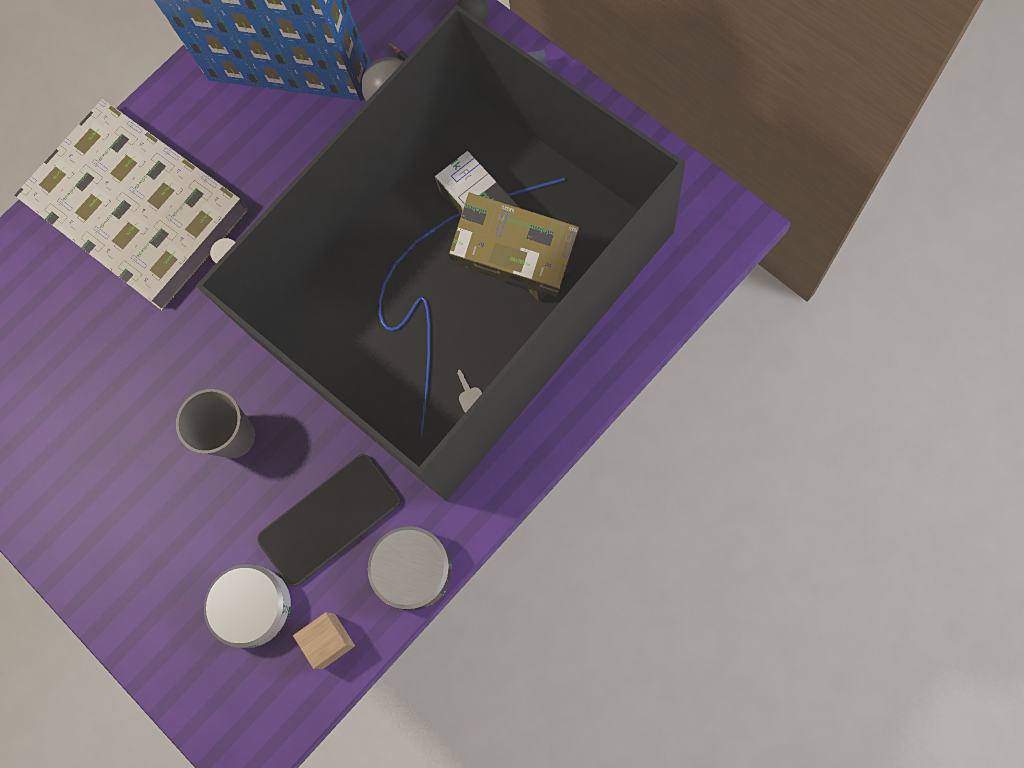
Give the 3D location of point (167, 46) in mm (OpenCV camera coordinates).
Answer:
(-745, -730, 2212)

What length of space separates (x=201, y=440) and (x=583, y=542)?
908mm

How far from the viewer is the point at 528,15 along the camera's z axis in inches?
73.02

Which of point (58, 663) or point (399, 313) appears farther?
point (58, 663)

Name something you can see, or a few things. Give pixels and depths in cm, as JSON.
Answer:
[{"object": "key", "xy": [468, 394], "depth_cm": 113.3}, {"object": "can", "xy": [409, 568], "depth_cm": 105.9}]

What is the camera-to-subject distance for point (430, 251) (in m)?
1.185

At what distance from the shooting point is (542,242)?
104.1 centimetres

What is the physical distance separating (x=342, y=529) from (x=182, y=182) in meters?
0.456

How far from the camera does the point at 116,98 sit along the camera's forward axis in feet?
7.181

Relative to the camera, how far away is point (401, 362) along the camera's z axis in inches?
45.38

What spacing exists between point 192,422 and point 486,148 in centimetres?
46.3

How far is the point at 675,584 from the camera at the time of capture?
182.5cm

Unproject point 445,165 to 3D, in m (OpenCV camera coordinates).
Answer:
(-0.079, -0.259, 1.212)

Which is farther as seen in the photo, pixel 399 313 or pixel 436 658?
pixel 436 658

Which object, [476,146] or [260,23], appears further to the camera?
[476,146]

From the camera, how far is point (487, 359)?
114.5 cm

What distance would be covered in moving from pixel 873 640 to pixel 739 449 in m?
0.400

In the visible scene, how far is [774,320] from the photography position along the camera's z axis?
6.353 ft
